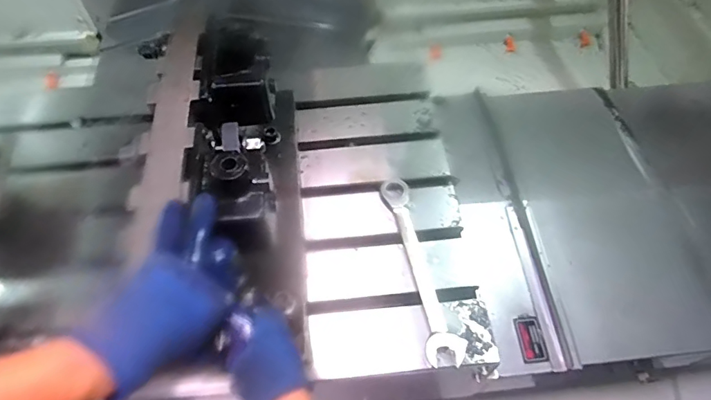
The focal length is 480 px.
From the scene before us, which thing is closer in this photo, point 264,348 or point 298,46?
point 264,348

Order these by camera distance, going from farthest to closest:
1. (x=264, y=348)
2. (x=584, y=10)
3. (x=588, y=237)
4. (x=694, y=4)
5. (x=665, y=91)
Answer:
(x=584, y=10) > (x=694, y=4) > (x=665, y=91) > (x=588, y=237) > (x=264, y=348)

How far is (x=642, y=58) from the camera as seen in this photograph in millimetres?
1822

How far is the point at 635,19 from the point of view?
1825mm

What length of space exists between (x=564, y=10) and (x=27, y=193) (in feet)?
6.003

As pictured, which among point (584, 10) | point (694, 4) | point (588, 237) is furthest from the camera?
point (584, 10)

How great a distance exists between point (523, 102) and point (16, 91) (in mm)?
1702

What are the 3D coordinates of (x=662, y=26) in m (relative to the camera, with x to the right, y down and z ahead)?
(1.124, -0.635, 1.742)

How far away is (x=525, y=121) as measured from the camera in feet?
3.285

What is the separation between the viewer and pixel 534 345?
0.749 m

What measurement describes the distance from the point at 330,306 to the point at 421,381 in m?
0.238

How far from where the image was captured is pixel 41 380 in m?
0.298

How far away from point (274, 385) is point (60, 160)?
620 millimetres

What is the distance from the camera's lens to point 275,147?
2.649 ft

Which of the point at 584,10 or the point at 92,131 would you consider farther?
the point at 584,10

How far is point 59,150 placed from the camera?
2.721ft

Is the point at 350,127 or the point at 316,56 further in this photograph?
the point at 316,56

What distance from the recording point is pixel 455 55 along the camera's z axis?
1686 millimetres

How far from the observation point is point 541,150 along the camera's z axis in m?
0.939

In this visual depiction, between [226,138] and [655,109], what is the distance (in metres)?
0.897

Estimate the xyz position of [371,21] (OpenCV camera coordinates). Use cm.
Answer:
(5.8, -63.8, 169.7)

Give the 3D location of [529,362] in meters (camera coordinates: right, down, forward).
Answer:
(0.270, 0.252, 0.739)

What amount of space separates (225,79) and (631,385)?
1197mm
